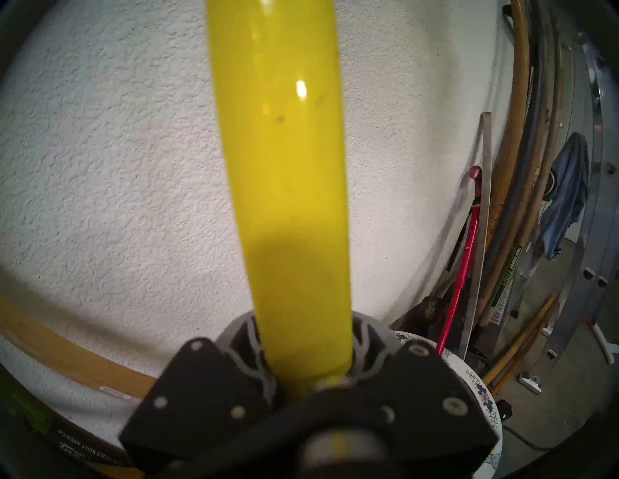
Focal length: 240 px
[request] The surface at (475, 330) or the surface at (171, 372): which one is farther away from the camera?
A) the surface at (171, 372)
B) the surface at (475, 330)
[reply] B
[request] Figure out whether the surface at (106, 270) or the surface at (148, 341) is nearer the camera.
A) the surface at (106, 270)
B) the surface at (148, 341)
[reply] A
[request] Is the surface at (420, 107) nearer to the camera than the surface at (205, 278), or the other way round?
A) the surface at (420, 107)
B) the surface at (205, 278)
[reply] B
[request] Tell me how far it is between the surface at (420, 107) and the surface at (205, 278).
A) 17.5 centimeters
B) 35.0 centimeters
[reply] B
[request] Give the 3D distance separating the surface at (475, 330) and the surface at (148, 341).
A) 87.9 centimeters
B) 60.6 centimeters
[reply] A
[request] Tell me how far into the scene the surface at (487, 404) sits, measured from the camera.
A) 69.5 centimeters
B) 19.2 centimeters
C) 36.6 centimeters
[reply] C
